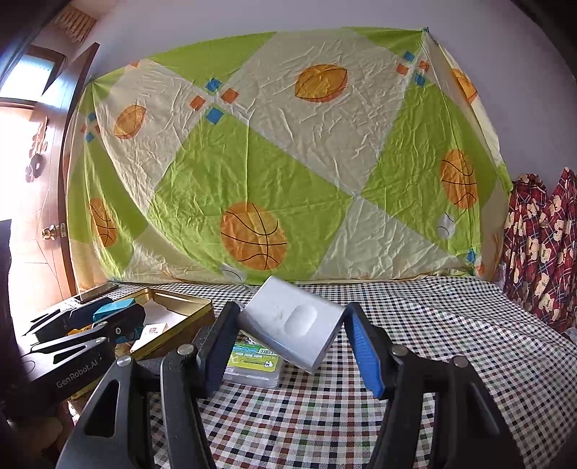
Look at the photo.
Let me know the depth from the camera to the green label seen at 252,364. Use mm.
Maybe 218 mm.

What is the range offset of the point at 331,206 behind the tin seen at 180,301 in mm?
Looks like 101 mm.

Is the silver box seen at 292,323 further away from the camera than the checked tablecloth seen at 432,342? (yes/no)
No.

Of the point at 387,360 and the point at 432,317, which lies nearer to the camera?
The point at 387,360, by the look of it.

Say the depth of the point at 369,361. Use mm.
77 mm from the camera.

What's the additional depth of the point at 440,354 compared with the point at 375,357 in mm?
I'd say 149 mm.

